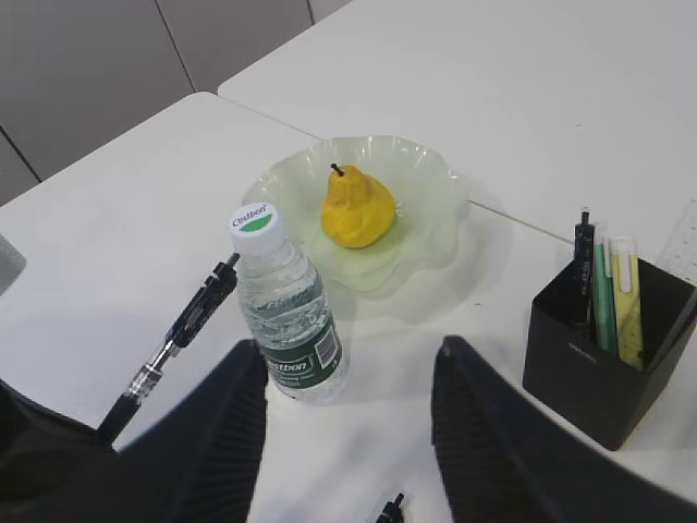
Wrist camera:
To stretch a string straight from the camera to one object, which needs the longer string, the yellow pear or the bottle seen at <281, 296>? the yellow pear
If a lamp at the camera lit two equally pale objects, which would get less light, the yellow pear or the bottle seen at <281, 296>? the yellow pear
